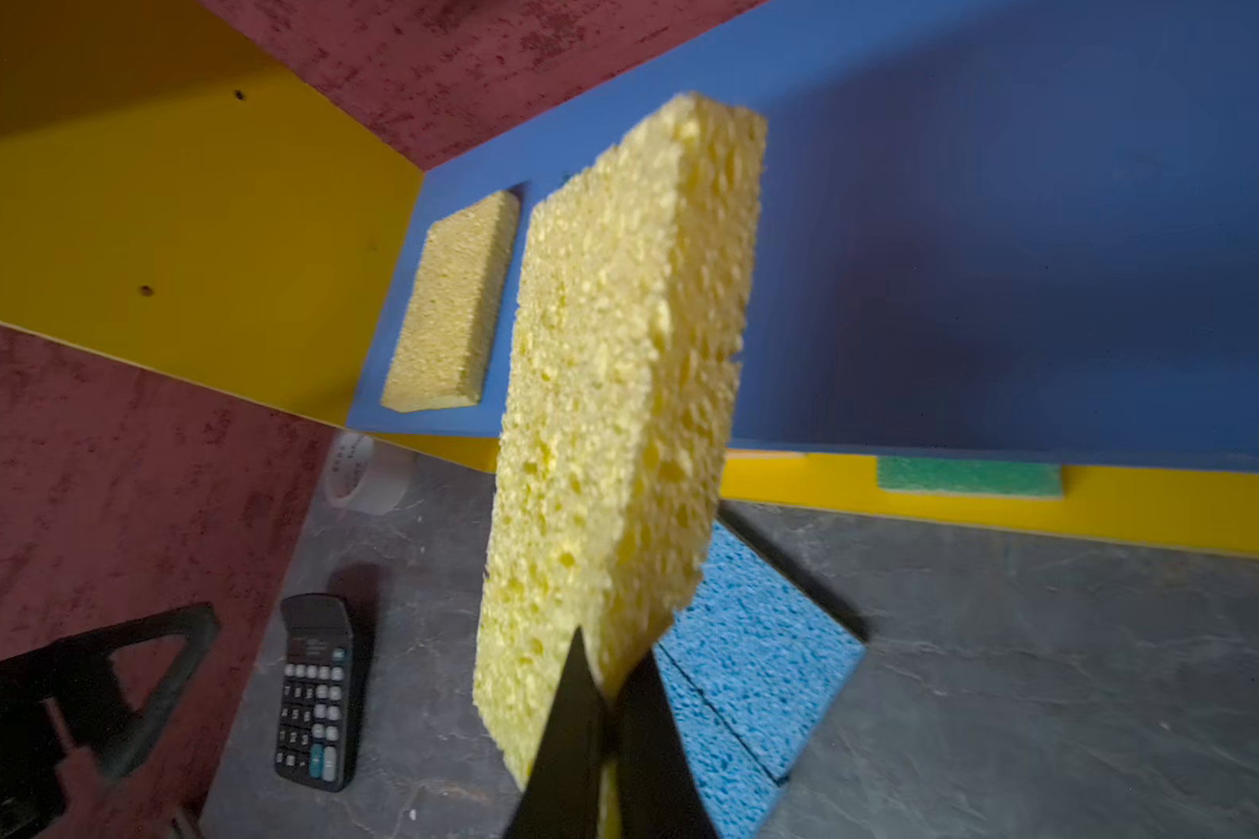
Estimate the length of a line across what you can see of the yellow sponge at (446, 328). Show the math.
Physical size ≈ 12.1 cm
Opposite edges: (428, 409), (475, 204)
Size in the image = √((475 - 428)² + (409 - 204)²) = 210 px
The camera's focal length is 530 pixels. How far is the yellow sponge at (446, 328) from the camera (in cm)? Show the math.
Distance = focal length · physical size / size in the image = 530 · 12.1 / 210 = 30.5 cm
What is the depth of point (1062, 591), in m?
0.226
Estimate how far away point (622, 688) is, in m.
0.078
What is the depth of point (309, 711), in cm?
47.7
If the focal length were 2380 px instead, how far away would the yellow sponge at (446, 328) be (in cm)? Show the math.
Distance = focal length · physical size / size in the image = 2380 · 12.1 / 210 = 137.1 cm
